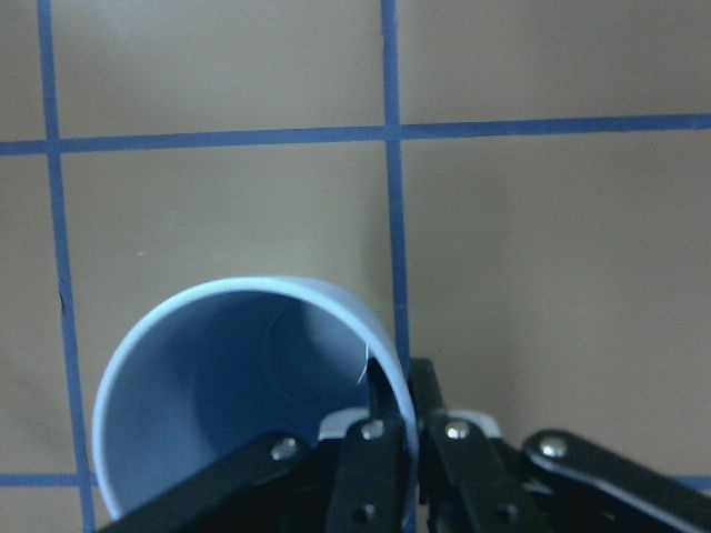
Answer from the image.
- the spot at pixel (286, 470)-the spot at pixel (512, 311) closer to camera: spot at pixel (286, 470)
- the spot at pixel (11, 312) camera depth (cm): 38
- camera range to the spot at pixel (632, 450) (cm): 35
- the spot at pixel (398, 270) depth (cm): 35
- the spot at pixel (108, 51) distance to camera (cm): 35
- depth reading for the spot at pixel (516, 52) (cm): 34
